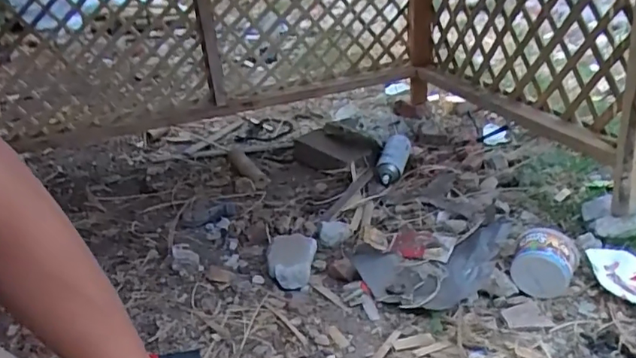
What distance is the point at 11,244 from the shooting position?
1.182 ft

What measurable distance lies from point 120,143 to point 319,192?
574 mm

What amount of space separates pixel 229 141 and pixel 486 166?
0.68m

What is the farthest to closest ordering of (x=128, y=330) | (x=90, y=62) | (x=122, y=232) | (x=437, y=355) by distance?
(x=90, y=62), (x=122, y=232), (x=437, y=355), (x=128, y=330)

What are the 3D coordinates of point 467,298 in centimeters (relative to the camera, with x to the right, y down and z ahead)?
(25.2, 20.1, 92.5)

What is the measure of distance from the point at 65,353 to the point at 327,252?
0.71 m

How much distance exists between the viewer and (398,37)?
164.1 cm

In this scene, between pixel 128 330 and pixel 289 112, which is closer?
pixel 128 330

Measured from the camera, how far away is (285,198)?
1249mm

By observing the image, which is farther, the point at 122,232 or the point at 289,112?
the point at 289,112

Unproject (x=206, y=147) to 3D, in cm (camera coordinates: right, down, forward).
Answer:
(-29.3, -8.2, 144.5)

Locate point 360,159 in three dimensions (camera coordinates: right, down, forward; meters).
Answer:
(0.099, -0.045, 1.287)

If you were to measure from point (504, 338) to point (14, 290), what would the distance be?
68.2 centimetres

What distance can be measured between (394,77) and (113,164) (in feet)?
2.67

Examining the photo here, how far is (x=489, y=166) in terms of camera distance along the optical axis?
4.355ft

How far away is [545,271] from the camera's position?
3.003 feet

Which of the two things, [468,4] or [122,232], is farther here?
[468,4]

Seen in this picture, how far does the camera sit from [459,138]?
1.51 meters

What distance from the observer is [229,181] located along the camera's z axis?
4.320ft

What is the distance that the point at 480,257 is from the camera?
98.0 centimetres

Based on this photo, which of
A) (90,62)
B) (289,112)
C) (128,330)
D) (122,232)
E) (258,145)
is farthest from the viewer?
(90,62)

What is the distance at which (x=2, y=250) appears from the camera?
35.9 centimetres

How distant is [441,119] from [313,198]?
1.793ft
